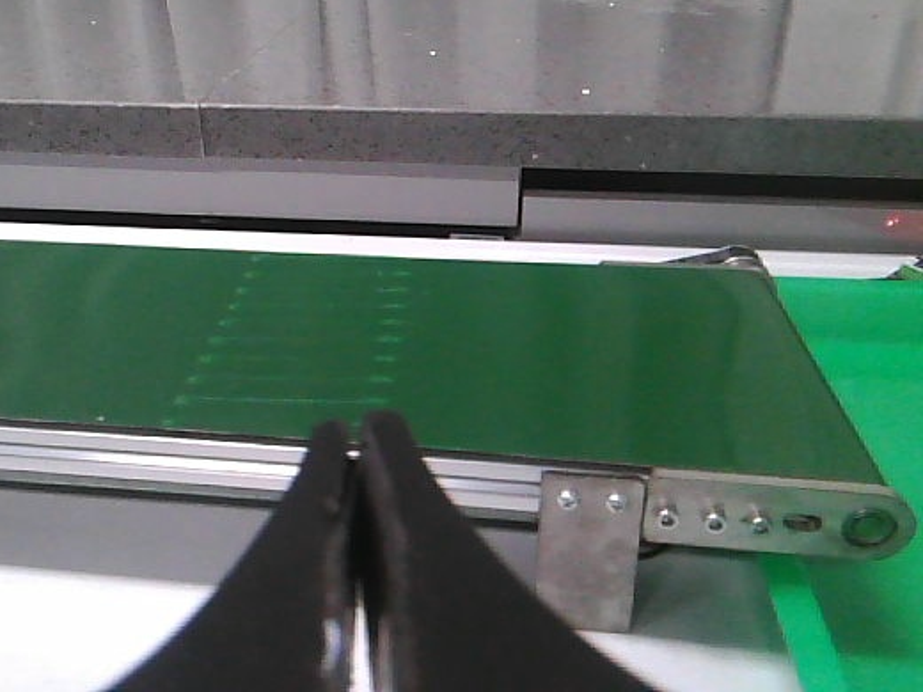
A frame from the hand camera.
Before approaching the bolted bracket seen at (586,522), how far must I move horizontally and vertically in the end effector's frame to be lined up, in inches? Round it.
3 in right / 5 in down
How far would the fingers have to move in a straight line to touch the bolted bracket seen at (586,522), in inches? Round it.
8 in
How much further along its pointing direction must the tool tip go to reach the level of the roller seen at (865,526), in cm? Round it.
14 cm
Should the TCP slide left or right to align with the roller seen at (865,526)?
Right
